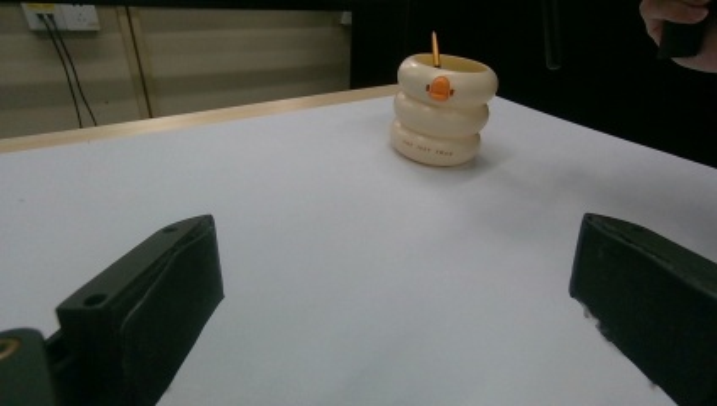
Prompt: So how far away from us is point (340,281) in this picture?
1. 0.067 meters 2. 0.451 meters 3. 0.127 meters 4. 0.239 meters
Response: 4.

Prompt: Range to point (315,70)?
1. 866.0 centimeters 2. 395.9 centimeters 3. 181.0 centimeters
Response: 3.

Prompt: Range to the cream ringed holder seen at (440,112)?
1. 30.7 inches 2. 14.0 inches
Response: 2.

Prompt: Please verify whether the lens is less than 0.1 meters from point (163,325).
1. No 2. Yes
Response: 2.

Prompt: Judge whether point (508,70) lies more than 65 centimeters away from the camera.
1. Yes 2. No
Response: 1.

